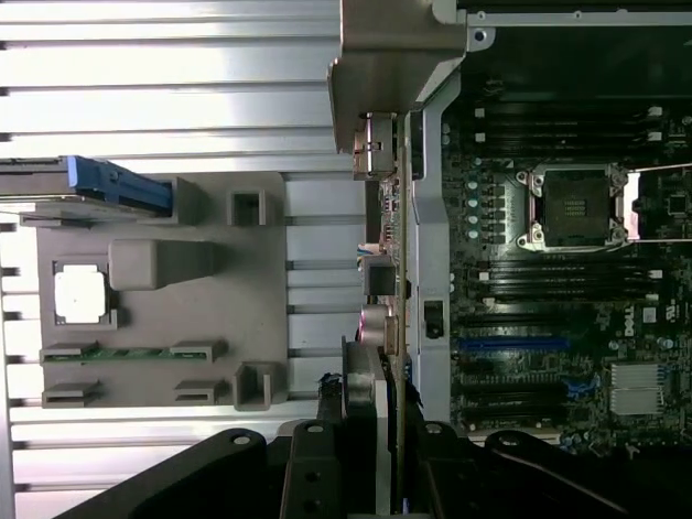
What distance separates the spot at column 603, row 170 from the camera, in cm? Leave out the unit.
37
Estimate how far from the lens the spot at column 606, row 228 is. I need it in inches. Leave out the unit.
15
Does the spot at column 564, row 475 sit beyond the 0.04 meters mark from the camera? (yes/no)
yes
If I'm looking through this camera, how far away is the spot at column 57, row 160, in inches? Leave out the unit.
9
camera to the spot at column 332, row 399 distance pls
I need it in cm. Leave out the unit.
14
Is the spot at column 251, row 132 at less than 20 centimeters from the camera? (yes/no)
no
